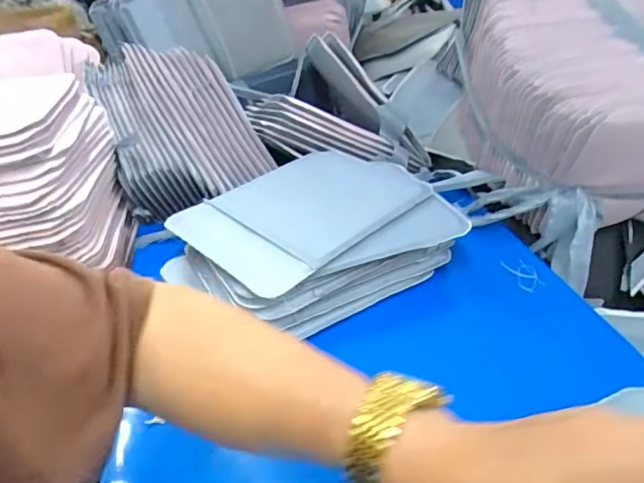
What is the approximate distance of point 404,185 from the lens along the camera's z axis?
66.0 centimetres

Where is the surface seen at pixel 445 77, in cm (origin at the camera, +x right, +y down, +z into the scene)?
(26.0, -34.4, 99.9)

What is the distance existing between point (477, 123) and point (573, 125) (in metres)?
0.23

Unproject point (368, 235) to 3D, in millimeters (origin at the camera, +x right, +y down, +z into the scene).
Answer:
(57, -7, 588)

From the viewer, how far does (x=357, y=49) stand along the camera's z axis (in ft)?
3.98

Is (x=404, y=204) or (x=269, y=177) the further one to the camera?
(x=269, y=177)

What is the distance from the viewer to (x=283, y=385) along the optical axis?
260mm

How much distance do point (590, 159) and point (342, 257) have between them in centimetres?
34.9

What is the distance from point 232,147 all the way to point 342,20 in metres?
0.51

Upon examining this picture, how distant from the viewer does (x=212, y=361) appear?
0.911 ft

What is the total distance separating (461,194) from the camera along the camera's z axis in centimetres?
75.6

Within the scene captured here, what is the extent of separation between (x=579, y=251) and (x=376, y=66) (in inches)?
28.25

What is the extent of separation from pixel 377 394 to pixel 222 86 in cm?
64.2

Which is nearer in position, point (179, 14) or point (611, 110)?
point (611, 110)

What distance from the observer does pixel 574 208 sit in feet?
2.10

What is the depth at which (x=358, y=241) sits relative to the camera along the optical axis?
0.58 metres

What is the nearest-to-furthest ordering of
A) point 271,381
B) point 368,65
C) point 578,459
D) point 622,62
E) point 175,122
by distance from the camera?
1. point 578,459
2. point 271,381
3. point 622,62
4. point 175,122
5. point 368,65

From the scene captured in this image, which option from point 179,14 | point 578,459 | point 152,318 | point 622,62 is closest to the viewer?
point 578,459

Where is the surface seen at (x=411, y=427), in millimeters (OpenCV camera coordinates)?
(44, 90, 231)

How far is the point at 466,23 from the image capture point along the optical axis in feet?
2.94

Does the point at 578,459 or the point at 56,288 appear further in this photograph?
the point at 56,288

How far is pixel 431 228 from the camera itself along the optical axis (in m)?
0.60

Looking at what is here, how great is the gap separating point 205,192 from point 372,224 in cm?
31.1
